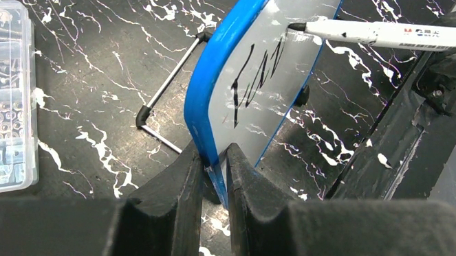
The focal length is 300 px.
To move the view from the white marker at x=431, y=38 over to the metal bracket at x=144, y=128, should the camera pan left or right?
1. left 2. right
1.
Hit the white marker at x=431, y=38 from its right side, as seen in the image: would it move toward the picture's middle?
1. no 2. yes
2.
If the lens is focused on the metal bracket at x=144, y=128, should I tell the photographer to turn the focus farther or nearer to sharpen the white marker at x=431, y=38?
1. nearer 2. farther
1.
If someone wrongly assumed the white marker at x=431, y=38 and the metal bracket at x=144, y=128 were equally far from the camera, would they overestimate or underestimate how big the metal bracket at x=144, y=128 is compared with the white marker at x=431, y=38?
1. underestimate 2. overestimate
1.
If this image is rotated 90 degrees clockwise, would the metal bracket at x=144, y=128 end up below or above the gripper?
1. below 2. above
2.
